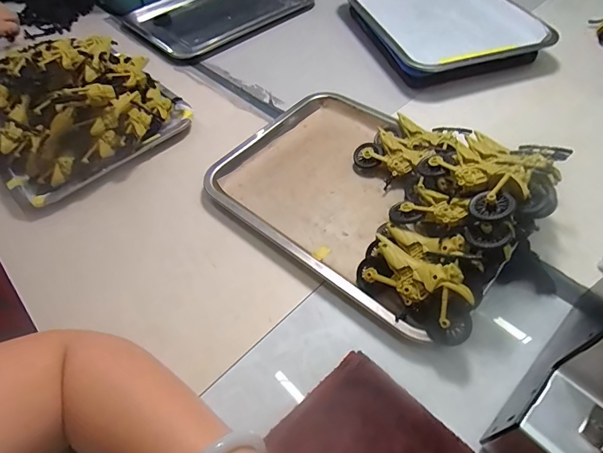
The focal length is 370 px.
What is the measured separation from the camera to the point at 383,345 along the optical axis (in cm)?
35.6

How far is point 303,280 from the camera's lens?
1.337ft

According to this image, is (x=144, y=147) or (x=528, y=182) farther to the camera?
(x=144, y=147)

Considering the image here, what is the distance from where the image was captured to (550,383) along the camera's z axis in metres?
0.255

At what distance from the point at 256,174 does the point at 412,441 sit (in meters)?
0.352

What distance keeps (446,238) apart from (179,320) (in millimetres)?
286

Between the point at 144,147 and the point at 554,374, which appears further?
the point at 144,147

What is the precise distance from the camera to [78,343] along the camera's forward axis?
0.979 feet

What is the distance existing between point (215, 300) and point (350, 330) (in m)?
0.147

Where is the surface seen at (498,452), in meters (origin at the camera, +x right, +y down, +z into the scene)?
(0.155, 0.177, 0.293)

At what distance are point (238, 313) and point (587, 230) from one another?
15.71 inches

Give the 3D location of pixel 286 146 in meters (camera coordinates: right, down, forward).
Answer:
(-0.022, -0.115, 0.536)

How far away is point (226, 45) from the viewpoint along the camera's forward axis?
728 millimetres

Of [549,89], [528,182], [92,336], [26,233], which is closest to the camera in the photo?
[92,336]

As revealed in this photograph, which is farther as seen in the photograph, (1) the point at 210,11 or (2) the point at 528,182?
(1) the point at 210,11

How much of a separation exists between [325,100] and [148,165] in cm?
28.1

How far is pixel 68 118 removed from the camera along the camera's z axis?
0.494m

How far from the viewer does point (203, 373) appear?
1.162ft

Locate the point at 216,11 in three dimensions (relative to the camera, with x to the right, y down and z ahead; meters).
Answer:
(-0.202, -0.512, 0.892)

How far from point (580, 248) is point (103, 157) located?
57.8 cm

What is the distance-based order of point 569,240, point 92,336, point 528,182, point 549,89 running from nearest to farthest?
point 92,336, point 528,182, point 569,240, point 549,89

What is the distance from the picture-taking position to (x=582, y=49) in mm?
659

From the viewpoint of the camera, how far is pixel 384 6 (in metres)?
0.742
